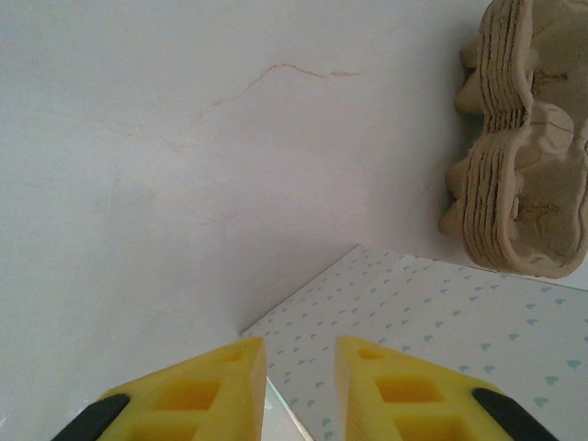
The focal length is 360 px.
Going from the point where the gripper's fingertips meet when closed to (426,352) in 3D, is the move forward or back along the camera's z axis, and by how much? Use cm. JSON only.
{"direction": "forward", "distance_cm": 5.6}

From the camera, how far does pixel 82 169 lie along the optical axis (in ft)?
0.65

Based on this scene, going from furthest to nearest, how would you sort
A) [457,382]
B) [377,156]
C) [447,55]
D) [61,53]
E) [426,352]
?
[447,55]
[377,156]
[61,53]
[426,352]
[457,382]

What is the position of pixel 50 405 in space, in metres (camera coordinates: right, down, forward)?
(-0.134, 0.102, 0.196)

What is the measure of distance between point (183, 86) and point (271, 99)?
0.189 ft

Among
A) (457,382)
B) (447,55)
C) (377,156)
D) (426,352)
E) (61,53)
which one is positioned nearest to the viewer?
(457,382)

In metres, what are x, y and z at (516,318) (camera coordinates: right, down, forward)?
(0.087, 0.038, 0.140)

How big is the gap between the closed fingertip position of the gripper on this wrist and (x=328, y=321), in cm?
11.5

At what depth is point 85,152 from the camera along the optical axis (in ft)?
0.65

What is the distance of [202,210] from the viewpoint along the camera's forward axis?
8.93 inches

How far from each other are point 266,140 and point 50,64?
127 mm

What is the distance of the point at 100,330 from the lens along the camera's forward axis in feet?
0.67

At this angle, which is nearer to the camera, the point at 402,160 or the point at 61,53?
the point at 61,53

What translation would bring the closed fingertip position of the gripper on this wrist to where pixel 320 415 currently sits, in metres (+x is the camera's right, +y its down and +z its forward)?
(0.009, 0.046, 0.055)

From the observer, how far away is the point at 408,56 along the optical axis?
0.950ft

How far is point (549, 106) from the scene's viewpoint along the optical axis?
0.26 metres

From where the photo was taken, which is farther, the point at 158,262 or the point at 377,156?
the point at 377,156

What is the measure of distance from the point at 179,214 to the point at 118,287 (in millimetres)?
54

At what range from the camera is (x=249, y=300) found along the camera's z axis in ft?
0.79

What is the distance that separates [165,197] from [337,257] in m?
0.13

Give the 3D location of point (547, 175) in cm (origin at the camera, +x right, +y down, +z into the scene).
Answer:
(20.2, -3.5, 28.5)

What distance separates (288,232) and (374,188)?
8.0 cm

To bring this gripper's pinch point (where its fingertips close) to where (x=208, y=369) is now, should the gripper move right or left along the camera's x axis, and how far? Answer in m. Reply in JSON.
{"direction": "left", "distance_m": 0.019}

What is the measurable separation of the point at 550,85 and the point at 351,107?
0.17 m

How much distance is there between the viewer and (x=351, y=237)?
273mm

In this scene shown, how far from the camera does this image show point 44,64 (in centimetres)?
19.0
